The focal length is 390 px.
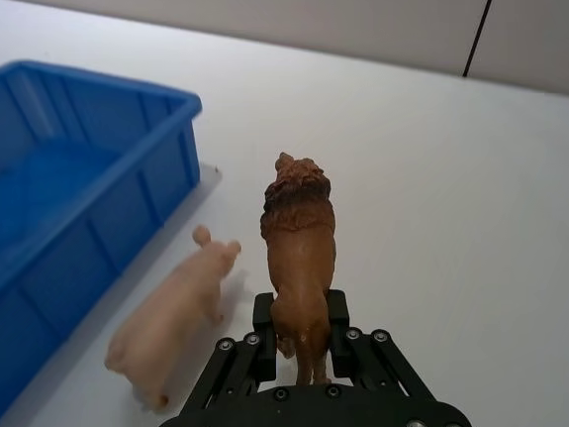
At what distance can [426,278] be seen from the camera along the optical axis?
0.847ft

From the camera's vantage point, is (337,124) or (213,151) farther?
(337,124)

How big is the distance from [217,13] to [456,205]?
414 millimetres

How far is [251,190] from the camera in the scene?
31.9 cm

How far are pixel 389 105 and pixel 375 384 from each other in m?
0.341

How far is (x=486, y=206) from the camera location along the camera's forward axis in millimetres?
304

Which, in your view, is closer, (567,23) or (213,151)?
(213,151)

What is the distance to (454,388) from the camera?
0.686 ft

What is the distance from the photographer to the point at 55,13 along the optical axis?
22.91 inches

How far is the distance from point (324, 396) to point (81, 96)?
0.306 meters

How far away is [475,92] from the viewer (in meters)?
0.419

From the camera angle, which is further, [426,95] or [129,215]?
[426,95]

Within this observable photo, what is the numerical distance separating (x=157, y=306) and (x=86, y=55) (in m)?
0.437

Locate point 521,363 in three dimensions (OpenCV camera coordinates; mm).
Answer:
(134, 85, 219)

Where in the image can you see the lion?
(297, 235)

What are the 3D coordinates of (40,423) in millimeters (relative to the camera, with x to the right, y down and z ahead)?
(-122, 105, 197)

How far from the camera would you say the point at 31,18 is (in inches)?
22.40

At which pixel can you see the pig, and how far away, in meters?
(172, 318), 0.186 meters

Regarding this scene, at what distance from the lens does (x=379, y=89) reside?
0.430m
